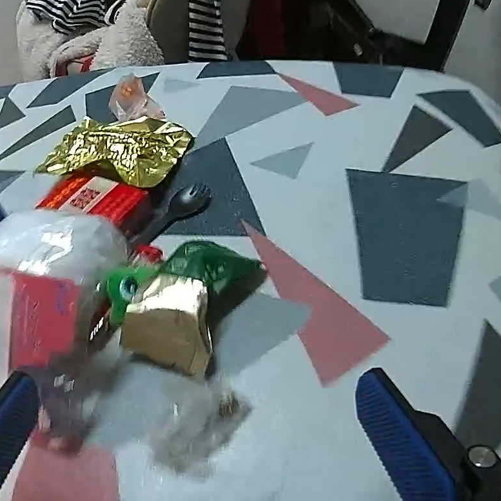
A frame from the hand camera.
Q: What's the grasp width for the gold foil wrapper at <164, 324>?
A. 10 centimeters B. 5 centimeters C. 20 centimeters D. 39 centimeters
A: B
